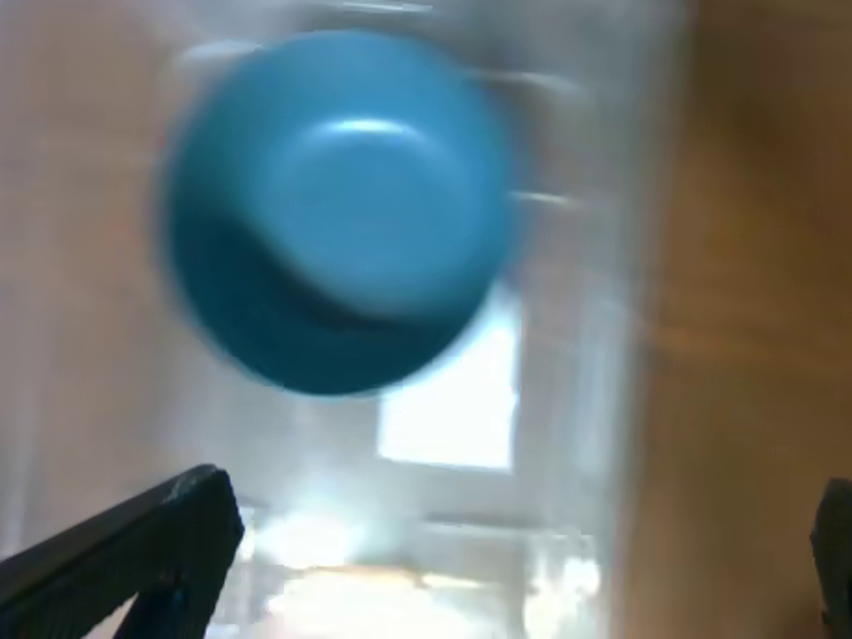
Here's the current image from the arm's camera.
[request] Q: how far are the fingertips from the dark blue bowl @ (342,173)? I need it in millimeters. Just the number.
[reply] 279
